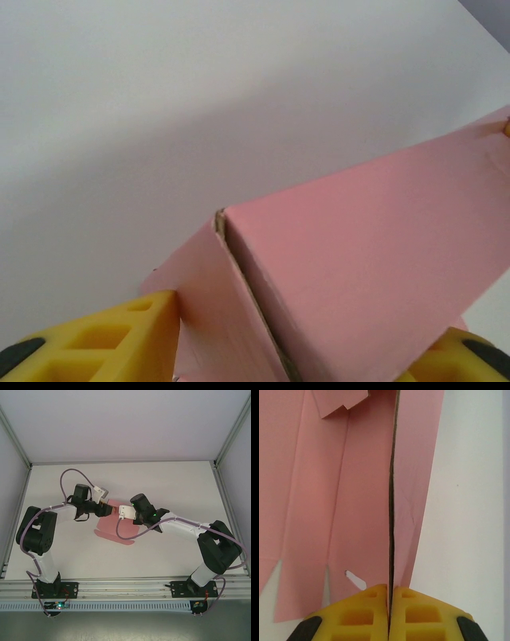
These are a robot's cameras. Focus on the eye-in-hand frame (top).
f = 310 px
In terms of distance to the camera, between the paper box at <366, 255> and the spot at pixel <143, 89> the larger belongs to the spot at pixel <143, 89>.
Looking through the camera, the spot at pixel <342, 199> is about 7.7 centimetres away.
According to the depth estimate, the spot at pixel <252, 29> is 25.9 centimetres from the camera.
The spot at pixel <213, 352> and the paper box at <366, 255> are 5.1 centimetres apart.
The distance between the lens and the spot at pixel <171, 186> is 16.7 centimetres.
